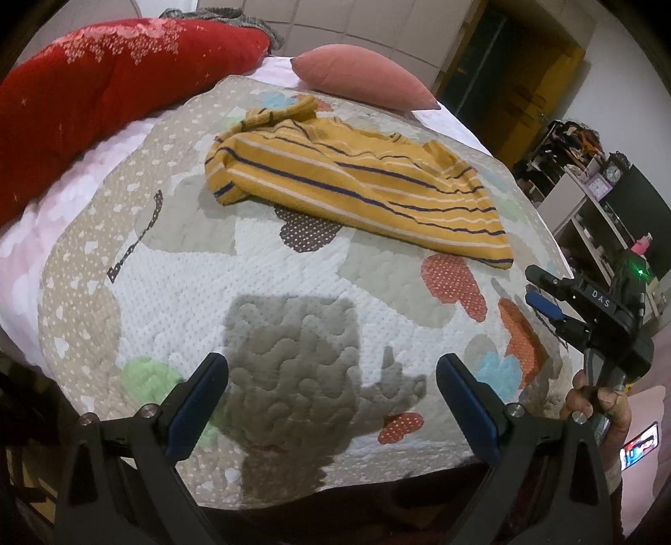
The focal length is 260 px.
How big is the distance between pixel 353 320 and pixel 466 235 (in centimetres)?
18.7

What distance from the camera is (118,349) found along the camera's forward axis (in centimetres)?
13.2

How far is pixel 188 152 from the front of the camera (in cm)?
27.0

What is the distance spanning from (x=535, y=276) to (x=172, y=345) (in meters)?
0.326

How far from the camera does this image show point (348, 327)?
0.191m

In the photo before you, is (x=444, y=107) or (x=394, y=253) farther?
(x=444, y=107)

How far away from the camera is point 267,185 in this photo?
0.228 meters

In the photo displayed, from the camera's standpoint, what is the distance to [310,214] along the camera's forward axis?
256 millimetres

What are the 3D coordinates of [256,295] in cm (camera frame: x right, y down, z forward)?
(-5.6, 1.1, 18.3)

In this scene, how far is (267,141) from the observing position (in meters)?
0.231

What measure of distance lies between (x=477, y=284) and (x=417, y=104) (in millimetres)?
573

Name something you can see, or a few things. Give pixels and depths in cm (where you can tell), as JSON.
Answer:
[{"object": "patterned quilt", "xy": [260, 268], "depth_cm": 19.7}, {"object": "large red cushion", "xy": [105, 97]}, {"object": "pink pillow", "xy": [361, 76], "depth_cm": 50.6}]

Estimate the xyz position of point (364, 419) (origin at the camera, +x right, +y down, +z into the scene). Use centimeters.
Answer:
(2.3, 10.2, 17.0)

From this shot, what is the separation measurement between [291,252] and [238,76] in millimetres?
600

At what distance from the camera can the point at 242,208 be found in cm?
23.7

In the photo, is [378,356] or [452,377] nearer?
[452,377]

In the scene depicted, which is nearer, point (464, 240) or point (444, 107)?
point (464, 240)

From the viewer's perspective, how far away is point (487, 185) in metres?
0.486
